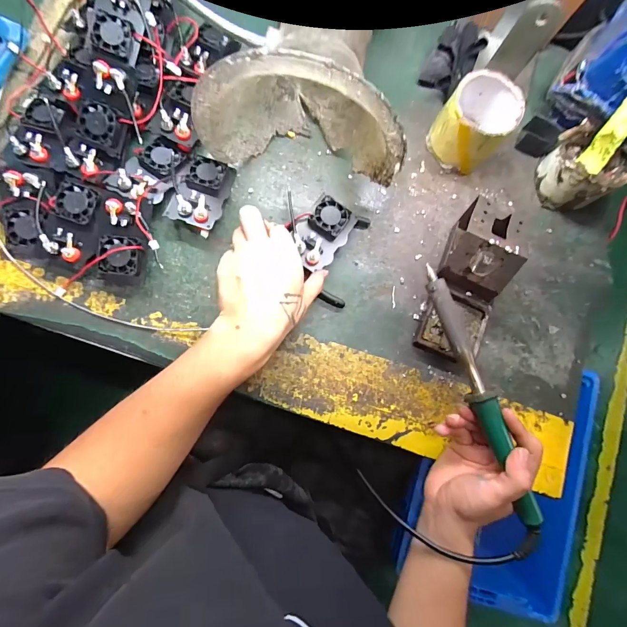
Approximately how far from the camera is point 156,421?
11.04 inches

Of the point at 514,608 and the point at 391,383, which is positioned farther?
the point at 514,608

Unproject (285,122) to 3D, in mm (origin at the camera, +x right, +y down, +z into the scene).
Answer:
(-35, -238, 437)

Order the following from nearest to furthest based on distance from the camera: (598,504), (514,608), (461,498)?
(461,498) < (514,608) < (598,504)

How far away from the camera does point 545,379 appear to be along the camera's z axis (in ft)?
1.402

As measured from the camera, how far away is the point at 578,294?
17.12 inches

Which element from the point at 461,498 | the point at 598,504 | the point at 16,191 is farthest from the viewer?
the point at 598,504

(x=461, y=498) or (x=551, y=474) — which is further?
(x=551, y=474)

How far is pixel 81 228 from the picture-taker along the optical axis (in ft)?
1.230

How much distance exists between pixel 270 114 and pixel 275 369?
0.307m

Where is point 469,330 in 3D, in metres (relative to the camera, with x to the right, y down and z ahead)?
(0.184, 0.020, 0.414)

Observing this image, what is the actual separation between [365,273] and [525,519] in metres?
0.295

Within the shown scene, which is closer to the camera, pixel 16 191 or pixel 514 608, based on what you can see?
pixel 16 191

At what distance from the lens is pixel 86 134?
0.382 metres

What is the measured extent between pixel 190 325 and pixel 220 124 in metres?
0.219

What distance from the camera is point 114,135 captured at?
1.262 feet

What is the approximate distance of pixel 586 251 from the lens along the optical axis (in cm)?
45.0

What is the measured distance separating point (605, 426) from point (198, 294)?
1.375 m

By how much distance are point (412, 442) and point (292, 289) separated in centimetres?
22.8

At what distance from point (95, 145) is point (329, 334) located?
1.102 feet

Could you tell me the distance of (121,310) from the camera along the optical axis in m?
0.393

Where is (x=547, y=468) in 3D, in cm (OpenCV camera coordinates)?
(27.8, 18.4, 41.5)

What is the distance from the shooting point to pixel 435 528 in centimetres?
35.7
